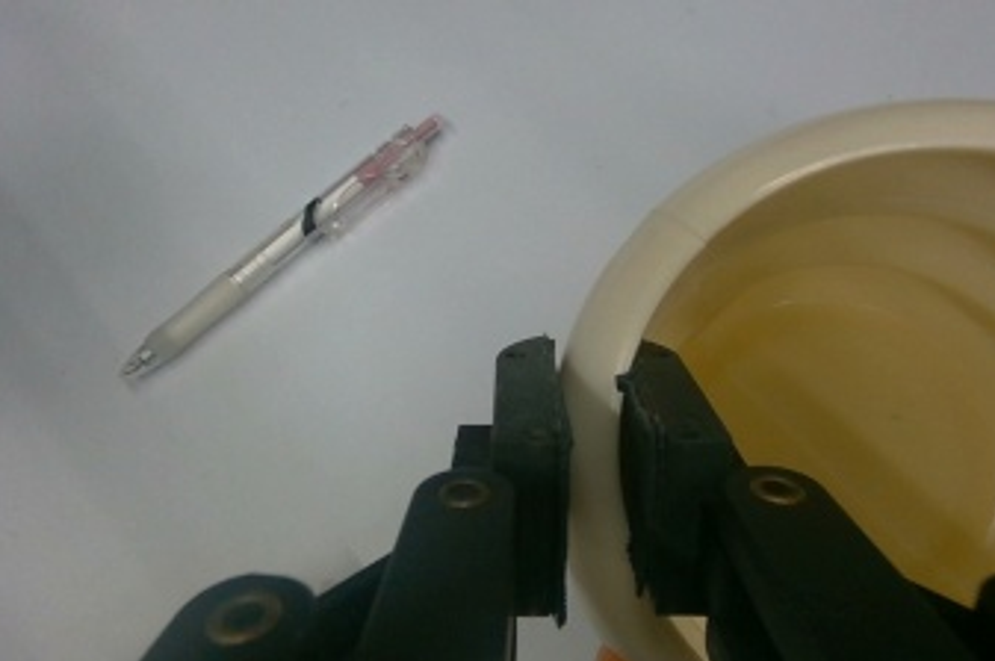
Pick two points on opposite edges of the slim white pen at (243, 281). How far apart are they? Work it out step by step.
Physical size ≈ 15.0 cm
Edge pixels: (125, 376), (441, 125)
Size in pixels = √((441 − 125)² + (376 − 125)²) = 404 px
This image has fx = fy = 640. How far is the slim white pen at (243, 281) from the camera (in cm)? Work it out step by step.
Depth = focal length × physical size / size in pixels = 640 × 15.0 / 404 = 23.8 cm
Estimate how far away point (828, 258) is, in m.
0.141
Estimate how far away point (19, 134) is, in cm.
27.6
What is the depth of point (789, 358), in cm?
15.6
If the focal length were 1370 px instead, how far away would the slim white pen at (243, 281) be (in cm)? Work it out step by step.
Depth = focal length × physical size / size in pixels = 1370 × 15.0 / 404 = 50.9 cm
